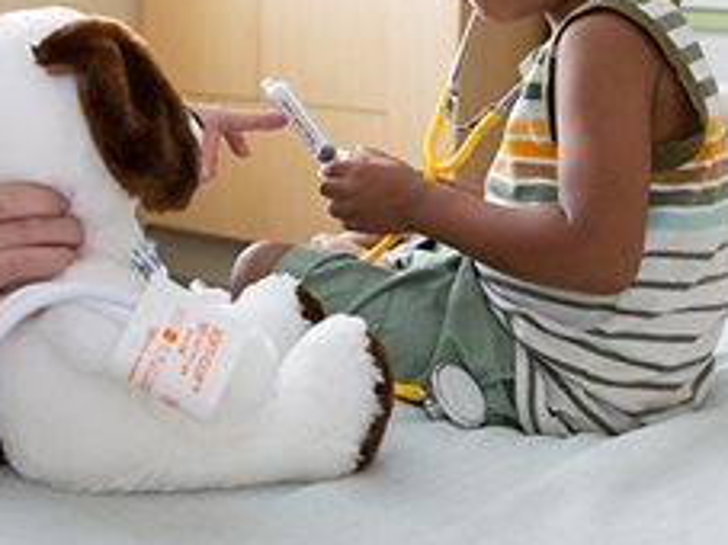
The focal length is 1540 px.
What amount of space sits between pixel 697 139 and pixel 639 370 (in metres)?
0.18

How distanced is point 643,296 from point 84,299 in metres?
0.48

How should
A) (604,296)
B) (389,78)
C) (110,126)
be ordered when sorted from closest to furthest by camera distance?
(110,126) → (604,296) → (389,78)

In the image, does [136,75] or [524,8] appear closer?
[136,75]

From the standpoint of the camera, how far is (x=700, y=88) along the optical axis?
3.95 feet

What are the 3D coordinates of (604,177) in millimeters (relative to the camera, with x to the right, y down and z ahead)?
(170, -69, 1147)

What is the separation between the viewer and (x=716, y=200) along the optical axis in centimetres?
125

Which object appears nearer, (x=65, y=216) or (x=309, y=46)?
(x=65, y=216)

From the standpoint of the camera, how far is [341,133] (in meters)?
3.85

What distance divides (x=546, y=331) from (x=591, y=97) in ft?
0.59

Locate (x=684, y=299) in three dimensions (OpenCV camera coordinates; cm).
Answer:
(24, 2, 122)

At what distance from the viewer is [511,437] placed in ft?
3.80

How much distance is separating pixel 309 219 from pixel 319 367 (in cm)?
279

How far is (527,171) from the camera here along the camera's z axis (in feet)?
4.12

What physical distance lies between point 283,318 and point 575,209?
23 centimetres

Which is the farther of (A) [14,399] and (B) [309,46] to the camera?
(B) [309,46]

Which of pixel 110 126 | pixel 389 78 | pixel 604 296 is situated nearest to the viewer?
pixel 110 126

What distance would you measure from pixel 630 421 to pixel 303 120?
0.33 m

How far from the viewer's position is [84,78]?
2.97 feet

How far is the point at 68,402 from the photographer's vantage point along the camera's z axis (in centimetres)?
92

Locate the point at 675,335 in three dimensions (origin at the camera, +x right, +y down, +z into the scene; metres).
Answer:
(0.23, 0.04, 1.21)

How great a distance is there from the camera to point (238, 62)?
3996 mm

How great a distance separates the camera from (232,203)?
3.96 m
